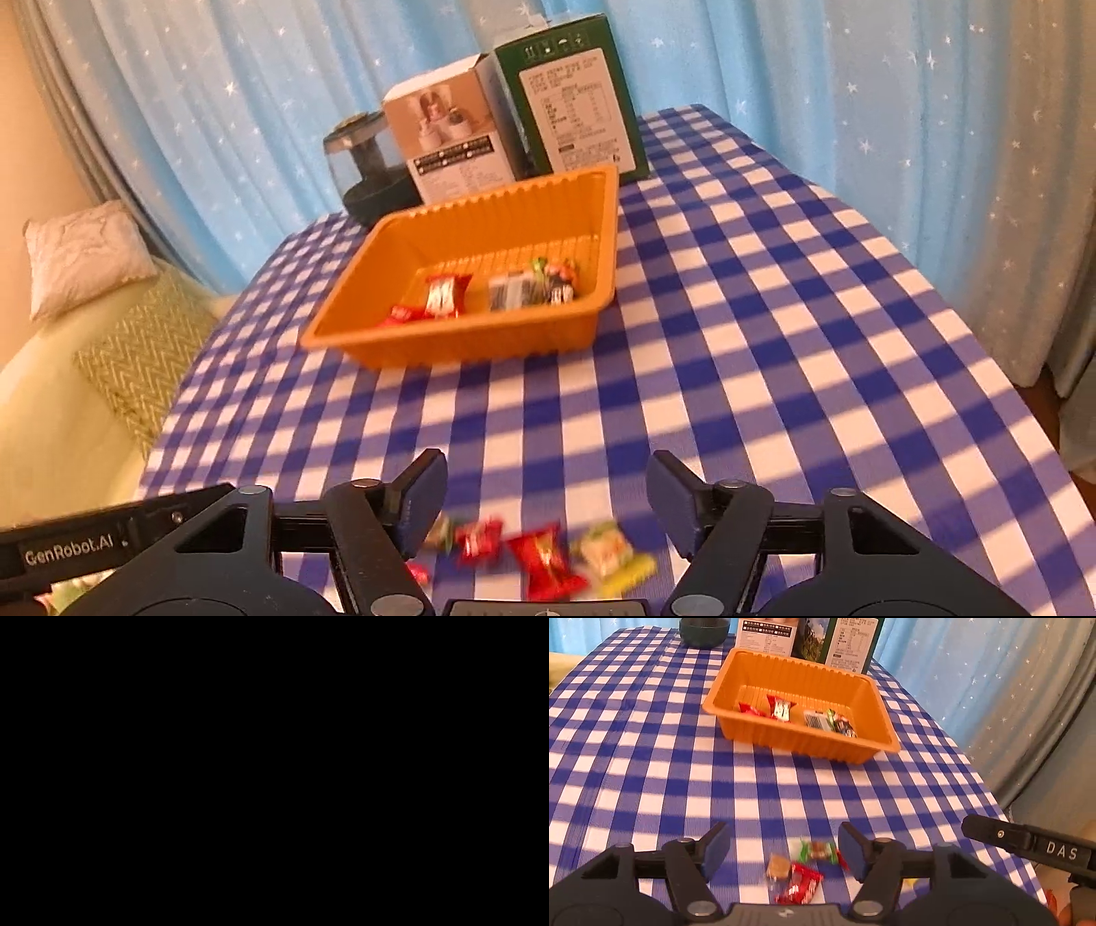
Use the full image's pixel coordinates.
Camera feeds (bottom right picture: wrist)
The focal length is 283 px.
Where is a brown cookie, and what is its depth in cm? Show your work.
Location: (778, 866)
Edge pixels: (766, 865), (790, 870)
Apparent size = sqrt((790 - 766)^2 + (870 - 865)^2) = 25 px
Actual size ≈ 2.3 cm
Depth = focal length * actual size / apparent size = 283 * 2.3 / 25 = 26.0 cm
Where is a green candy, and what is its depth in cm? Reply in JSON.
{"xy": [818, 851], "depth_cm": 28.4}
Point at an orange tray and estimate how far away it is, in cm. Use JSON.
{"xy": [804, 742], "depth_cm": 38.8}
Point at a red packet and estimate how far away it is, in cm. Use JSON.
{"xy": [799, 885], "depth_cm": 25.0}
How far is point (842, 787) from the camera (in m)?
0.382
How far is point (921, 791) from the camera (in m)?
0.407
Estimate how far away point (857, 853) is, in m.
0.102
